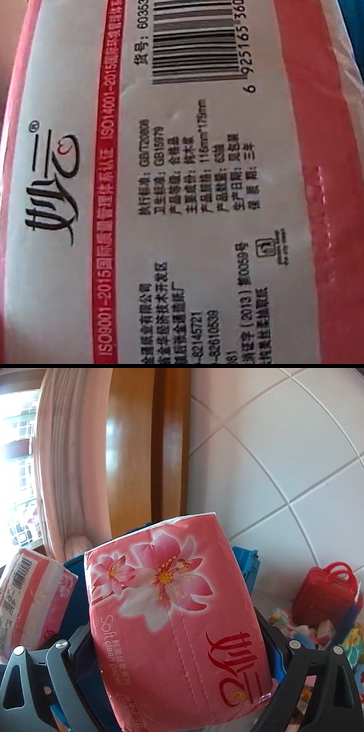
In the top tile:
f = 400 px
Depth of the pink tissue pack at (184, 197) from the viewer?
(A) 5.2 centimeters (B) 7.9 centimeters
B
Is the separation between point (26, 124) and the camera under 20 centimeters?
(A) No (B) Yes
B
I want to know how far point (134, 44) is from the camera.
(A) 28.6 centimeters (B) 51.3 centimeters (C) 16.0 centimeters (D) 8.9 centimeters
D
